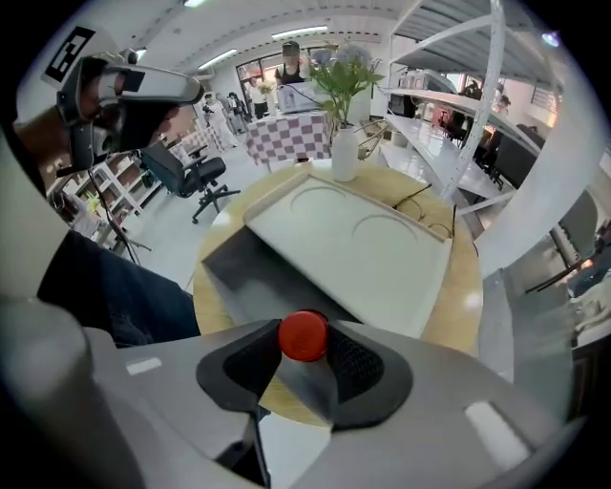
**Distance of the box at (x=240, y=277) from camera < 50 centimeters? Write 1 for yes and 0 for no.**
1

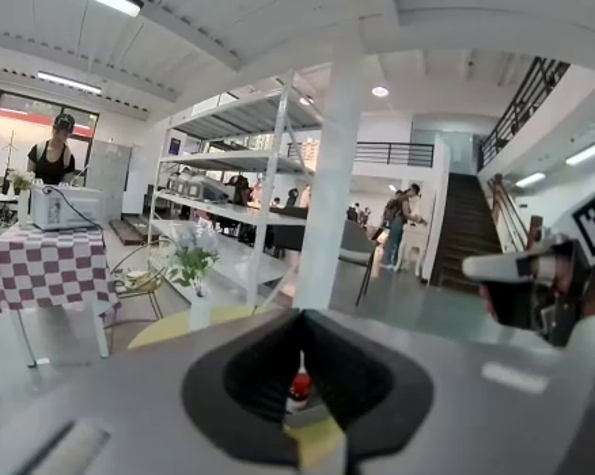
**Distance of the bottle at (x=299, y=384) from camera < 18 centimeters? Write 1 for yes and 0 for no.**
0

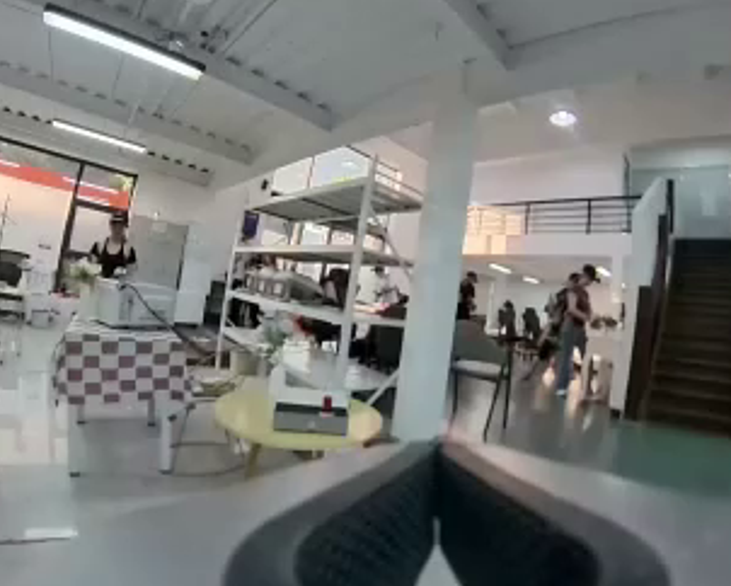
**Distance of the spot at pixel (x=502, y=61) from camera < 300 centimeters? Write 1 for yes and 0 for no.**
1

